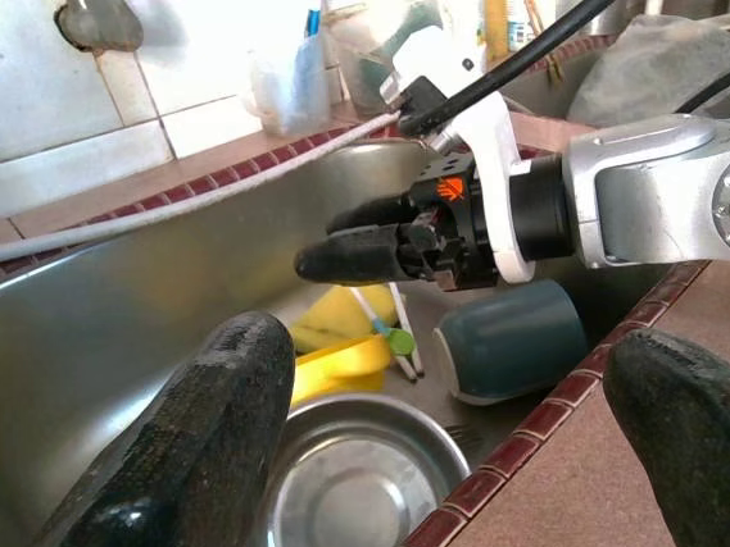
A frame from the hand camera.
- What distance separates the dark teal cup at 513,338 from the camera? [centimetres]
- roughly 36.0 centimetres
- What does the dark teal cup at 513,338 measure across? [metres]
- roughly 0.095 metres
